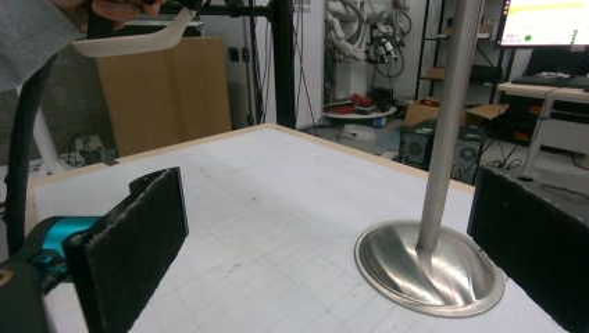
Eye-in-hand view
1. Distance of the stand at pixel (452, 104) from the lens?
253 mm
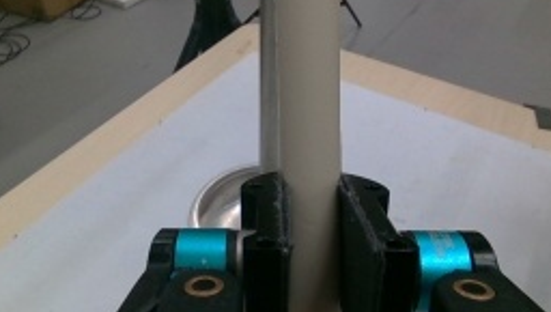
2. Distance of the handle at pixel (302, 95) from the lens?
97 mm
